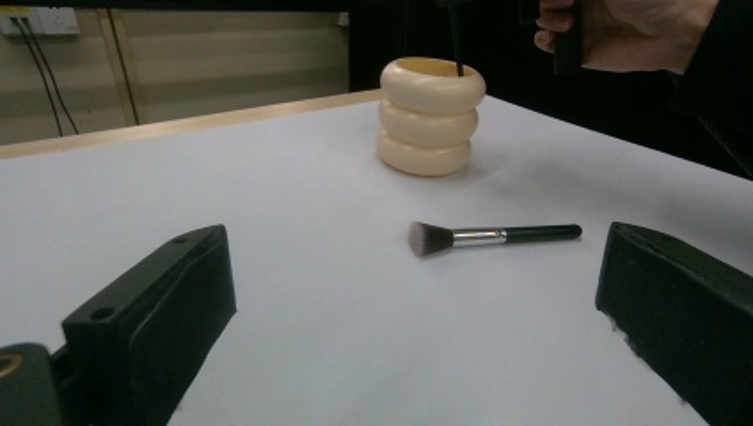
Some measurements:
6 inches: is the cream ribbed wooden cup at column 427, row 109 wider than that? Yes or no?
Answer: no
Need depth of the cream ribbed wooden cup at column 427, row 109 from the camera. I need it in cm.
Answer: 34.7 centimeters
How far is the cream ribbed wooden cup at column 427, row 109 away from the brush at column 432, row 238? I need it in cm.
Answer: 13.2 centimeters
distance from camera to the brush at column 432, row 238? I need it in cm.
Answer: 27.8 centimeters
